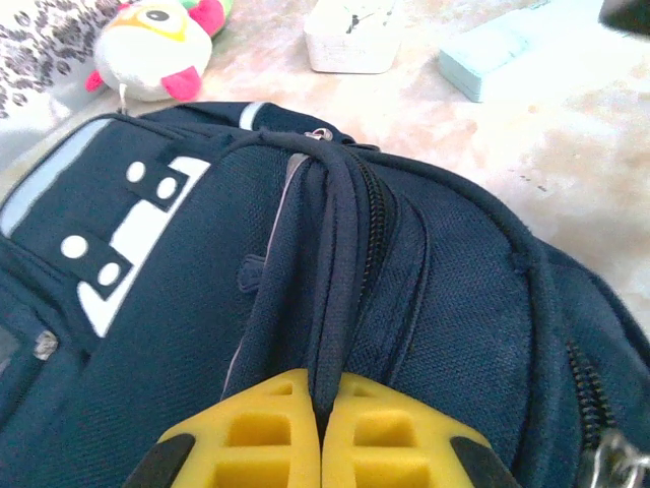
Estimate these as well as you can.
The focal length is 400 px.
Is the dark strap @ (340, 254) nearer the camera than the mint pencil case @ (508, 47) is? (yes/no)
yes
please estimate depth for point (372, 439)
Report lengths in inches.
2.8
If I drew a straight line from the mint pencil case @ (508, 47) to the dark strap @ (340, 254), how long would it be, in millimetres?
327
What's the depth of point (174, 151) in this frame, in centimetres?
24.9
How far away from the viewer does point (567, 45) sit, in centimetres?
32.4
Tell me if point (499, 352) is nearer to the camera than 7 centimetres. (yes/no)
no
